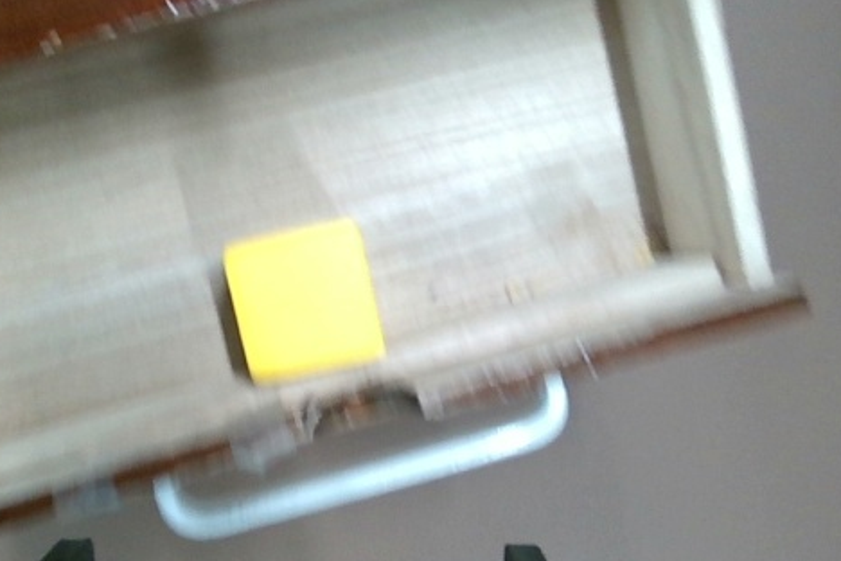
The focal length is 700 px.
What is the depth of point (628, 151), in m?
0.302
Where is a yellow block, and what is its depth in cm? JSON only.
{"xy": [300, 283], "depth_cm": 25.0}
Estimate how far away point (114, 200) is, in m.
0.291
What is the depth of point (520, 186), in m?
0.301
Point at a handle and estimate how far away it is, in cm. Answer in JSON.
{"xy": [216, 504], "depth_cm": 28.0}
